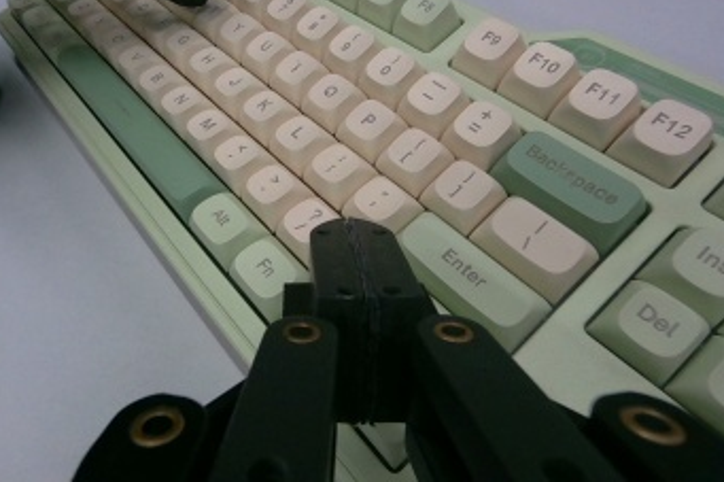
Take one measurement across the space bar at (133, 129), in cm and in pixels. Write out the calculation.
Real size ≈ 1.7 cm
Edge pixels: (119, 142), (152, 112)
Apparent size = sqrt((152 - 119)^2 + (142 - 112)^2) = 45 px
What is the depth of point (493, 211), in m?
0.128
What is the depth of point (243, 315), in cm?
13.0
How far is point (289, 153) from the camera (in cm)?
15.0
